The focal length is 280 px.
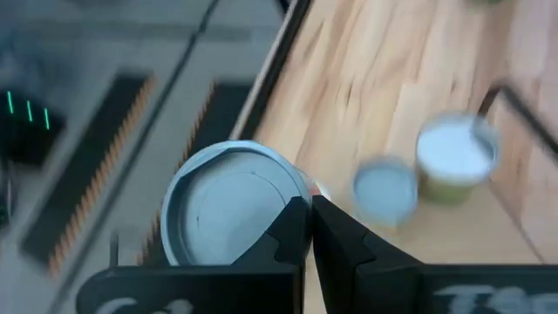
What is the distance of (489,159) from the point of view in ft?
0.805

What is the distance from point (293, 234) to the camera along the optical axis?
73 millimetres

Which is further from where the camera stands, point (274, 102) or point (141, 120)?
point (141, 120)

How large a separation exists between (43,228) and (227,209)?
246.3 centimetres

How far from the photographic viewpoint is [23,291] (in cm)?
175.7

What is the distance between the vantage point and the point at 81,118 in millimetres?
2277

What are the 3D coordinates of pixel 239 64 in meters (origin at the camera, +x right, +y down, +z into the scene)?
(-0.280, -0.631, 1.860)

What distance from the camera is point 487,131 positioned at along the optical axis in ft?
0.835

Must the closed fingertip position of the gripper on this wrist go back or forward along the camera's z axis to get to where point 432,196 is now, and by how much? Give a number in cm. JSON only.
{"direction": "forward", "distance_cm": 21.1}

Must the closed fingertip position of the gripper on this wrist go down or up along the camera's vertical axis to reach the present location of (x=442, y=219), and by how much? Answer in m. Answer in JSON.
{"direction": "down", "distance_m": 0.050}

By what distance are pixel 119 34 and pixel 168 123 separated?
4.454 feet

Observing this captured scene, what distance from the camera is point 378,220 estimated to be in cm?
27.5

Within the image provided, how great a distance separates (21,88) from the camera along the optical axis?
2786 mm

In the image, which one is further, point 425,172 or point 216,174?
point 425,172

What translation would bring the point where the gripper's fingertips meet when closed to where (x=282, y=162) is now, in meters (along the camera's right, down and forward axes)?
(-0.010, -0.018, 0.002)

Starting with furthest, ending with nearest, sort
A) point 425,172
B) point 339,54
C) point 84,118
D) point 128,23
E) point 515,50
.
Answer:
point 128,23 → point 84,118 → point 339,54 → point 515,50 → point 425,172

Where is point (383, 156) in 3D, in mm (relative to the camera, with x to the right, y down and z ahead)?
(152, -5, 423)

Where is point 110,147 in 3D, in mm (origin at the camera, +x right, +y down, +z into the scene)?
(-1225, -85, 2003)

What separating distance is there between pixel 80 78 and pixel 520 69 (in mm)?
3088

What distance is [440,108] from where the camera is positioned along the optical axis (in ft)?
1.377

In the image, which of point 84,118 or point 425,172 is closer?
point 425,172

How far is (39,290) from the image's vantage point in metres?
1.714

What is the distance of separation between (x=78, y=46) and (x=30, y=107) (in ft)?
3.165

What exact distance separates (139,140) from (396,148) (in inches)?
74.54

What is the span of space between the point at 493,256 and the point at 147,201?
1733 millimetres

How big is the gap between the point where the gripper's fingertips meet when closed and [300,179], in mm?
12

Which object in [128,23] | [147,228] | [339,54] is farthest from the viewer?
[128,23]
